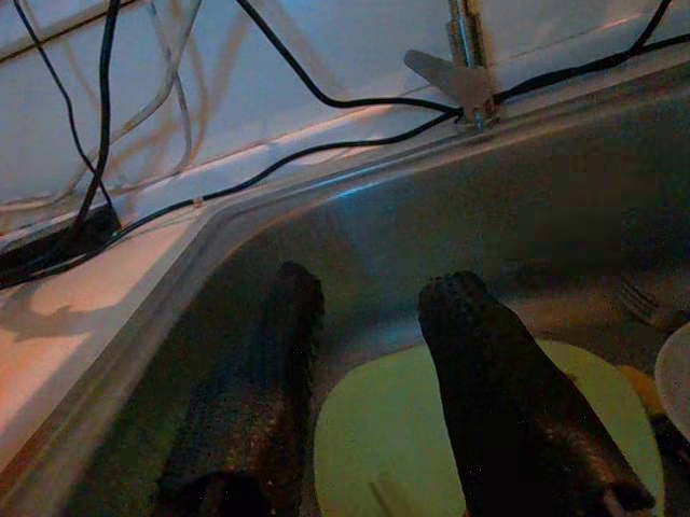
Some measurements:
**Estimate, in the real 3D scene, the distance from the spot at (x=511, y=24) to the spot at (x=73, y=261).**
495 mm.

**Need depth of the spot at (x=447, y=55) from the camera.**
401 mm.

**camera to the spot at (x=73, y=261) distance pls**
453 mm.

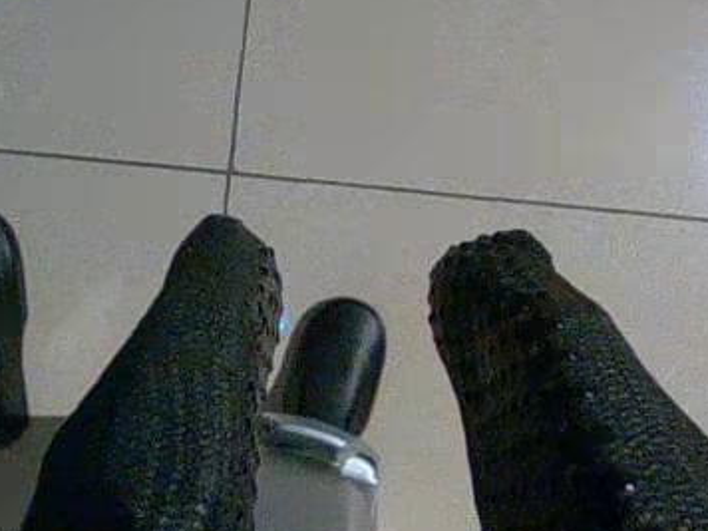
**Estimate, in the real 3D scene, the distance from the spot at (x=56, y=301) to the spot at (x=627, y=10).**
527 mm.

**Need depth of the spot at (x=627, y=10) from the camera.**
651 mm.

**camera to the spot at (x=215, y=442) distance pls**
65 mm.

